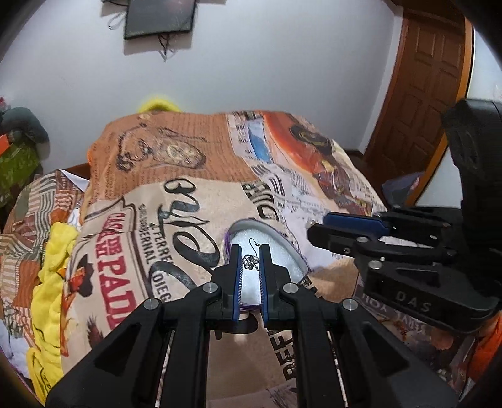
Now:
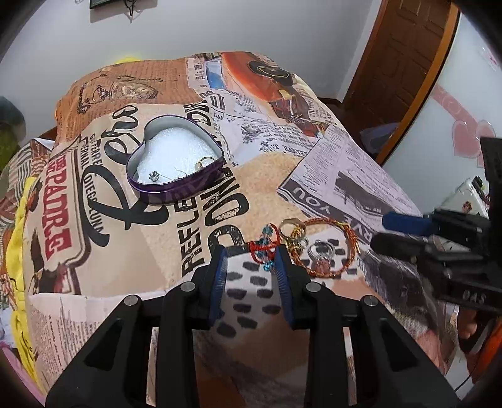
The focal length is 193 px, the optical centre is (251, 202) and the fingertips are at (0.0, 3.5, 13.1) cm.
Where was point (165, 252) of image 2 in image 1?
[261, 359]
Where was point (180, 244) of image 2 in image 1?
[274, 350]
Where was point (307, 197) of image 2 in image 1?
[370, 300]
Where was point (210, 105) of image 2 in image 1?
[273, 192]
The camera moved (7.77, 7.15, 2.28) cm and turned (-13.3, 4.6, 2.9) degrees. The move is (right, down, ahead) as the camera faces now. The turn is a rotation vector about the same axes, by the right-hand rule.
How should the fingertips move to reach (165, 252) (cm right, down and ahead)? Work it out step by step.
Same point in image 1: (261, 359)
Lens distortion: too large to triangulate
Depth ≈ 14.9 cm
Right of the camera ≈ -7.3 cm
Down from the camera ≈ 4.3 cm
From the fingertips = (right, down, depth) − fingertips = (-7.3, 4.3, 14.9) − (0.0, 3.5, 13.1) = (-7.3, 0.8, 1.8) cm
Between the fingers? no
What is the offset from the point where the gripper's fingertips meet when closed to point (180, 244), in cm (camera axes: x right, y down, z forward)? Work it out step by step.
Same point in image 1: (274, 350)
Lens distortion: too large to triangulate
Depth ≈ 15.6 cm
Right of the camera ≈ -6.2 cm
Down from the camera ≈ 3.6 cm
From the fingertips = (right, down, depth) − fingertips = (-6.2, 3.6, 15.6) − (0.0, 3.5, 13.1) = (-6.2, 0.1, 2.5) cm
Between the fingers? no
